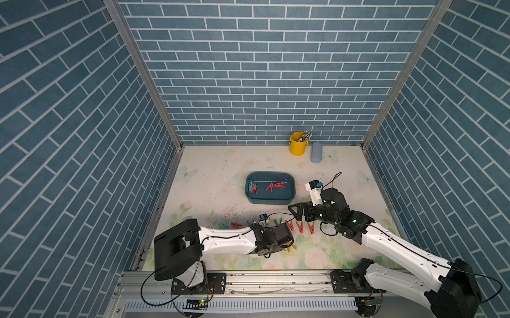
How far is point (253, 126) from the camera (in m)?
1.164
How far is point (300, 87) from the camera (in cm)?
97.7
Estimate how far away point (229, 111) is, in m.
1.088
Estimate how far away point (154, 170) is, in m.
0.998
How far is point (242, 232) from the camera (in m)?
0.550
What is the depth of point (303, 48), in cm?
83.0
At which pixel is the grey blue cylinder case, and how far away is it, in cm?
(317, 148), 119.1 cm
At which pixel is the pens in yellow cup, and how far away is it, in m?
(306, 135), 1.047 m
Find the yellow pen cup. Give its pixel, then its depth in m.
(297, 149), 1.166 m
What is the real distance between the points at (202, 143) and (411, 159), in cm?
114.0
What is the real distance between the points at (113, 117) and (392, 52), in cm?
117.5
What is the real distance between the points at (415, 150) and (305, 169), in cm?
50.9
